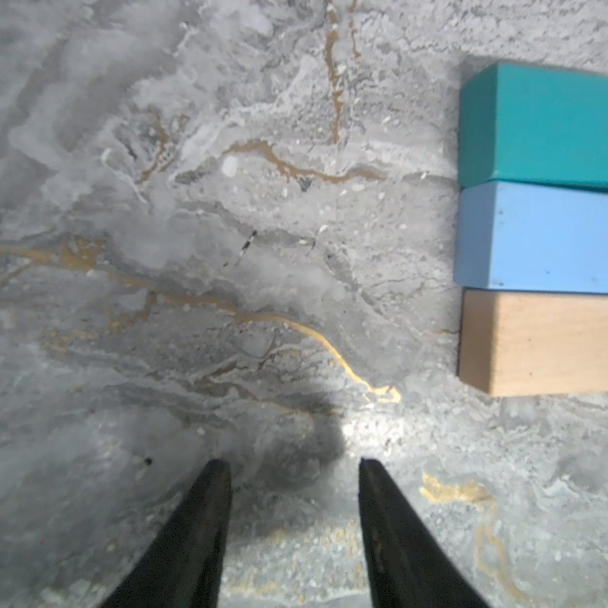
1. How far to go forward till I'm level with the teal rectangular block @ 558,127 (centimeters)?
About 4.3 centimeters, forward only.
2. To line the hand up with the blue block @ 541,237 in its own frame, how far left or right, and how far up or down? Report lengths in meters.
You'd move 0.071 meters right and 0.056 meters up.
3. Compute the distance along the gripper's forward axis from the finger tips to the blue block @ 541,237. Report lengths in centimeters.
About 3.1 centimeters.
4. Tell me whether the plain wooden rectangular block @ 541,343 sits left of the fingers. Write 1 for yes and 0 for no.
0
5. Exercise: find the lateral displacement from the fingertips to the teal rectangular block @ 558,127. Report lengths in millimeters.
About 75 millimeters right.
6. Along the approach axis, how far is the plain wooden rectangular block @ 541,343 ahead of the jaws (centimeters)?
Still 2.1 centimeters.
